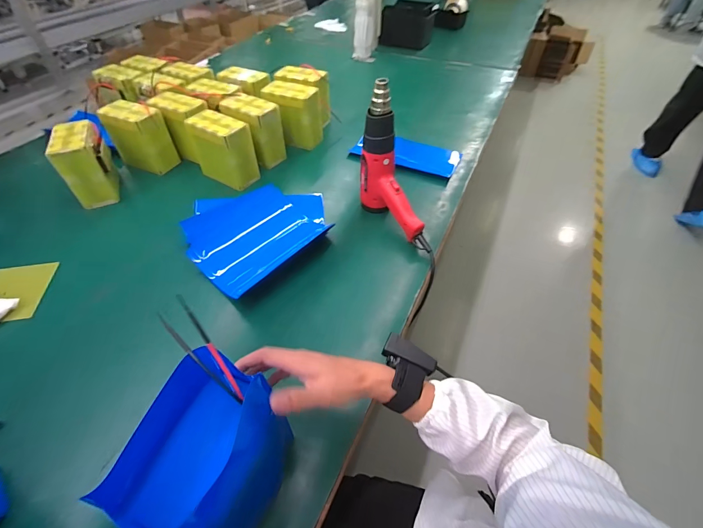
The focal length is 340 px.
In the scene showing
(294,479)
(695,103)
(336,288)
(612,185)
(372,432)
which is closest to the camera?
(294,479)

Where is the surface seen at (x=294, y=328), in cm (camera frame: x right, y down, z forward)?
(-10.1, 11.4, 60.5)

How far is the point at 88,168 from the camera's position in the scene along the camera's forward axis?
0.732m

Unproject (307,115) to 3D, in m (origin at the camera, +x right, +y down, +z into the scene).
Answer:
(-0.116, -0.389, 0.898)

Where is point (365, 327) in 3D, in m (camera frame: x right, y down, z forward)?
(0.025, 0.112, 0.603)

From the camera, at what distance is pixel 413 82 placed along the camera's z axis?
49.72 inches

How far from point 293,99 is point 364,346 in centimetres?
64.8

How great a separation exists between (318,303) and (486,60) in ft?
5.330

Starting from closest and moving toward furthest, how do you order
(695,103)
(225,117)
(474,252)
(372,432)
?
(225,117) → (372,432) → (474,252) → (695,103)

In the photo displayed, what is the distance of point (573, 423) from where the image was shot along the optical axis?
47.21 inches

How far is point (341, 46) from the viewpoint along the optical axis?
1.554 metres

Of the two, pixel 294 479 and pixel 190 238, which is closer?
pixel 294 479

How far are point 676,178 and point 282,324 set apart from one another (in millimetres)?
2368

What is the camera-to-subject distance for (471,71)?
1323 mm

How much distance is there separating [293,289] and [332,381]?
0.958ft

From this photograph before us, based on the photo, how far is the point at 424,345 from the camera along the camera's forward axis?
151.0cm

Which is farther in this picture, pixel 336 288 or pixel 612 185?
pixel 612 185

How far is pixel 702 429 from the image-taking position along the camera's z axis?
5.010 ft

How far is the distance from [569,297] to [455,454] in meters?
1.461

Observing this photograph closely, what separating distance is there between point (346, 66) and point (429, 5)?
580 millimetres

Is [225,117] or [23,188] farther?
[23,188]

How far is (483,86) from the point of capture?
1.167m

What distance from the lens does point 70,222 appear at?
106.9 cm
